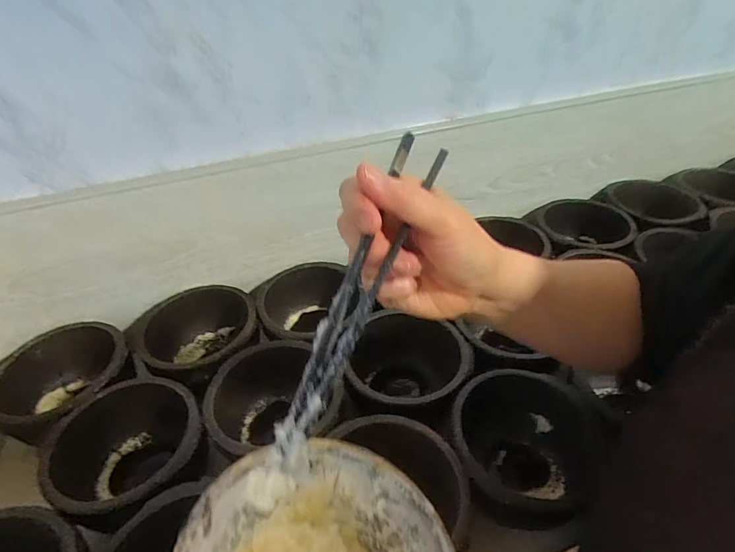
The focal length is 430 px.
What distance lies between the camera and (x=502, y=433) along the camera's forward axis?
1.618 feet

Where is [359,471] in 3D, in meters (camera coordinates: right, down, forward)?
(-0.005, 0.126, 0.278)

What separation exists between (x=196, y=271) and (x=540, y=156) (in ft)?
1.810

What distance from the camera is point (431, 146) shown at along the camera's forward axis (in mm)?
629

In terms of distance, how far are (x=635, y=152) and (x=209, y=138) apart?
712mm

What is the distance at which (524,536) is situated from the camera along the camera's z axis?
409 mm

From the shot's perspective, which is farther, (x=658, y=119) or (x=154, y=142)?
(x=658, y=119)

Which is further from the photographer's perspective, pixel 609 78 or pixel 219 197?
pixel 609 78

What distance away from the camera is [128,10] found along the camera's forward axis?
1.332ft

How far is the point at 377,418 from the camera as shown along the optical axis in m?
0.433

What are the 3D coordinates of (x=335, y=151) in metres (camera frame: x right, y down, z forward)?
(-0.042, -0.163, 0.568)

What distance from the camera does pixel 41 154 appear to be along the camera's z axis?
455 millimetres

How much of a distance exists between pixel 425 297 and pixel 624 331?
17.1 cm

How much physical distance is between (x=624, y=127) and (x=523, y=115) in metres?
0.224

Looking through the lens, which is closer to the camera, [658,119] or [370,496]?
[370,496]

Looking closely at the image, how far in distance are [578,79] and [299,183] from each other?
46.2 centimetres

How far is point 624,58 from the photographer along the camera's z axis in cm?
66.2

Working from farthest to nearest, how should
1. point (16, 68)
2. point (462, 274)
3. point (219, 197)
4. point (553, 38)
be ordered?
point (553, 38), point (219, 197), point (16, 68), point (462, 274)

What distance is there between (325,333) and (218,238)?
405mm

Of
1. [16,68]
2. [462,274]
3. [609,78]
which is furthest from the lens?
[609,78]

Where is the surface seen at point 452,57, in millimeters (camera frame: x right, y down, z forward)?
(106, -270, 536)

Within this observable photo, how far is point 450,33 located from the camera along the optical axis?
46.5cm

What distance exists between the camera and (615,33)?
2.060ft
